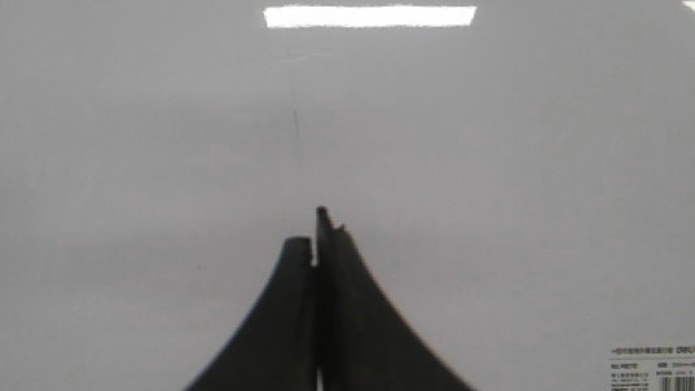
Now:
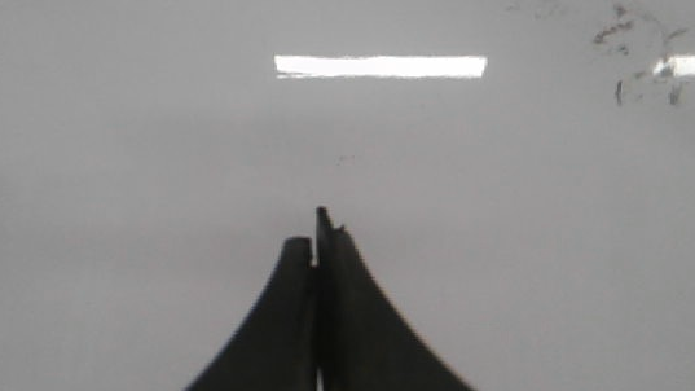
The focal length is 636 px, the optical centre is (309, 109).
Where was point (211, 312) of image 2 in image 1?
[175, 116]
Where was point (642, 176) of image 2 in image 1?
out of view
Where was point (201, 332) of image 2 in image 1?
[164, 139]
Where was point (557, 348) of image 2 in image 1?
[587, 149]
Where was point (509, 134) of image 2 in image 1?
out of view
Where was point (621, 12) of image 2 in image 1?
out of view
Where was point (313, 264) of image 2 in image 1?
on the gripper
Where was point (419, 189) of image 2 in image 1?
out of view
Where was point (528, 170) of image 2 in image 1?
out of view
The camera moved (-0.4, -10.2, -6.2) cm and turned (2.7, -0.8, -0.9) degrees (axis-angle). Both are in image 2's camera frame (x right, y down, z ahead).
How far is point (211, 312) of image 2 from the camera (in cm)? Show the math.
Match in image 1: (175, 116)
Lens distortion: small
With the camera's turn undone = (175, 116) rotated by (-2.7, 0.8, 0.9) degrees = (184, 144)
Parallax in y = 144 - 312 = -168 px
Pixels from centre = 144 - 109 = 35 px
Depth = (focal length · move down - pixels from centre · move ahead) / parallax = (636 · (-10.2) - 35 · (-6.2)) / (-168) = (-6487.2 - (-217)) / (-168) = -6270.2 / (-168) = 37.3 cm
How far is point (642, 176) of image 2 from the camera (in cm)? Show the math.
Match in image 1: out of view, so can't triangulate
Depth ≈ 36.5 cm
